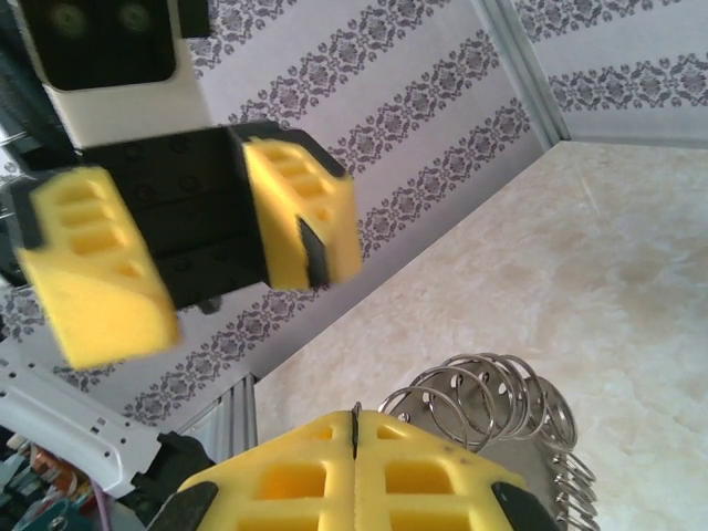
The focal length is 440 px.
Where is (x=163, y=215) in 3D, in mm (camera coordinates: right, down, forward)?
(-73, -21, 165)

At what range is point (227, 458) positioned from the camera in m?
0.648

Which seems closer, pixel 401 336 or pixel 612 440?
pixel 612 440

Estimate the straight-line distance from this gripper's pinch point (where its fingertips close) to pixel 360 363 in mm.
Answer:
551

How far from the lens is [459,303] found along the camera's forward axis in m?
0.598

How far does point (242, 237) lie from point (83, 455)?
38.1cm

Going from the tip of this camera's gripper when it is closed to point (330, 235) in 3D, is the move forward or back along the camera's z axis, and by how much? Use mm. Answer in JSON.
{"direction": "forward", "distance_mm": 30}

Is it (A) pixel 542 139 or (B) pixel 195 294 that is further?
(A) pixel 542 139

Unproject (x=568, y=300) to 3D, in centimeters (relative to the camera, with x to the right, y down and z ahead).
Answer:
(23.9, 3.4, 48.4)

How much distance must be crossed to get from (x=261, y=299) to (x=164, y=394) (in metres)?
0.252

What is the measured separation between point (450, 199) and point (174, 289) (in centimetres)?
70.6

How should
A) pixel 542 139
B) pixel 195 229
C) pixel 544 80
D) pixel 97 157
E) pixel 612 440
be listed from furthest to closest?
pixel 542 139 → pixel 544 80 → pixel 612 440 → pixel 195 229 → pixel 97 157

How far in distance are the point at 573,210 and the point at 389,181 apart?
0.308m

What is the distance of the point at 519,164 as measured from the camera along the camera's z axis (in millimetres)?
828

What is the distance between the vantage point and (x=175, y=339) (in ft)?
0.331

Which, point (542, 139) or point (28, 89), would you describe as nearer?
point (28, 89)

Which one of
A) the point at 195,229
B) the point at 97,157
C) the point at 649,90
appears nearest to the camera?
the point at 97,157

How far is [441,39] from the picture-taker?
28.39 inches

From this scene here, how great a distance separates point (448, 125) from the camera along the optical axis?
0.771 meters

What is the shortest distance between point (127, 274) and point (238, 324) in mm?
709

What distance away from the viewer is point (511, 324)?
509 mm

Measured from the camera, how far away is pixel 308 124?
28.03 inches

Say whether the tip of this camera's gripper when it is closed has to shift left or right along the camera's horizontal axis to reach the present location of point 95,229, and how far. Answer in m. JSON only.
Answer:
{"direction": "left", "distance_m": 0.069}

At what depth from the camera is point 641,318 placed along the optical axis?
0.412 metres

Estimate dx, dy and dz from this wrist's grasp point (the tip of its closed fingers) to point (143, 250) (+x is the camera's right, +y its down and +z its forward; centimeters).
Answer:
(-5.4, -4.0, 1.6)

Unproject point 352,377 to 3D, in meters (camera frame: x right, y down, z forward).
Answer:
(-0.003, 0.153, 0.618)

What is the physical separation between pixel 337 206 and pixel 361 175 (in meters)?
0.644
